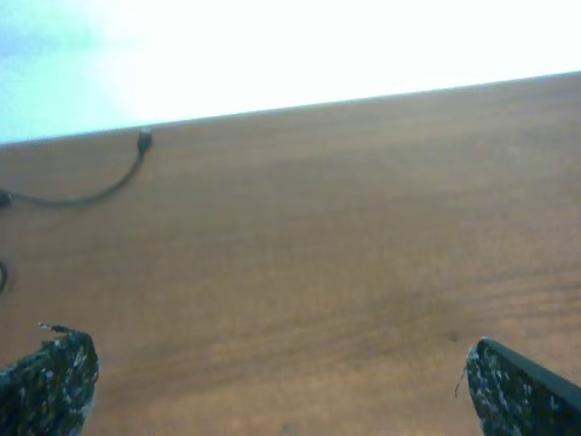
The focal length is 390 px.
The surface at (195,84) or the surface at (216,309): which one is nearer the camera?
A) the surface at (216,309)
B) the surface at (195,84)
A
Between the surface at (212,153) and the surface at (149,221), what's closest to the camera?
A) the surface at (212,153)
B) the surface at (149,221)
B
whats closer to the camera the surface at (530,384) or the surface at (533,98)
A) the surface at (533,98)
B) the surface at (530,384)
B
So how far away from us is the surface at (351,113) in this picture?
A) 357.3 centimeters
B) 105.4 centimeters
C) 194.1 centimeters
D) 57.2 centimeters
D
